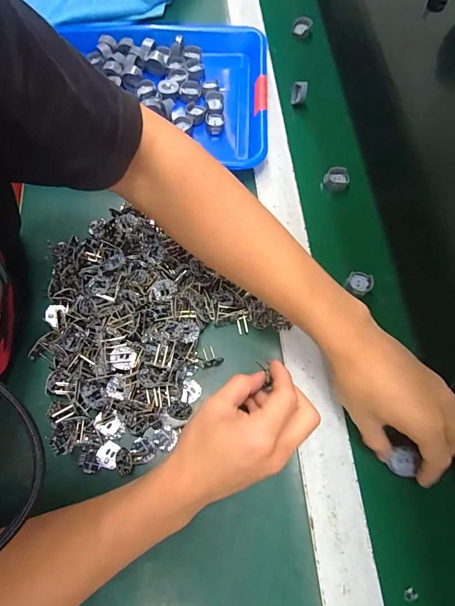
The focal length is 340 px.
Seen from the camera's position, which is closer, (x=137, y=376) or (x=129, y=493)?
(x=129, y=493)

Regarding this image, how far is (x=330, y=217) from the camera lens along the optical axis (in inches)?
18.33

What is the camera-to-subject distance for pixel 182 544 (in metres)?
0.28

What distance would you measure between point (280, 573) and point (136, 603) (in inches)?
4.91

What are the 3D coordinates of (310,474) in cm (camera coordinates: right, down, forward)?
(7.3, 16.0, 31.1)

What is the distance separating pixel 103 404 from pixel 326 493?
0.22m

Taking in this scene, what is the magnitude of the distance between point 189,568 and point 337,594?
0.12m

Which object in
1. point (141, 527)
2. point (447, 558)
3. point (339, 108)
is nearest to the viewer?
point (141, 527)

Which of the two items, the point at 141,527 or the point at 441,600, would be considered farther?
the point at 441,600

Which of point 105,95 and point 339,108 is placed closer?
point 105,95

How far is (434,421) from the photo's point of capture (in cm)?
27.3

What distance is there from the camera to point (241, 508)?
11.51 inches

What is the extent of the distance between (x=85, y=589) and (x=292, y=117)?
0.60 metres

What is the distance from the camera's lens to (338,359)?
29.5 centimetres

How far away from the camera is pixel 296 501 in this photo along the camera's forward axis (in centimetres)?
30.0

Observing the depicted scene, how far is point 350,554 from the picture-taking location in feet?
0.94

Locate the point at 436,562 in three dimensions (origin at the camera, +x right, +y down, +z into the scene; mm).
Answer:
(178, 229, 304)

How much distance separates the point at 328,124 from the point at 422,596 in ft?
1.82

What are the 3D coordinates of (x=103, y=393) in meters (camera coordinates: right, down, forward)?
(-0.118, 0.086, 0.296)

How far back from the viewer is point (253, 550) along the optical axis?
281mm

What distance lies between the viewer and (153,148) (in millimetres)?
273

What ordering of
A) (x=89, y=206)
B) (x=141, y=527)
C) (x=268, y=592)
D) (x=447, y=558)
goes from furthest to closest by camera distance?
(x=89, y=206) → (x=447, y=558) → (x=268, y=592) → (x=141, y=527)

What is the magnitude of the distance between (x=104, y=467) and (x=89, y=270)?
20.3cm
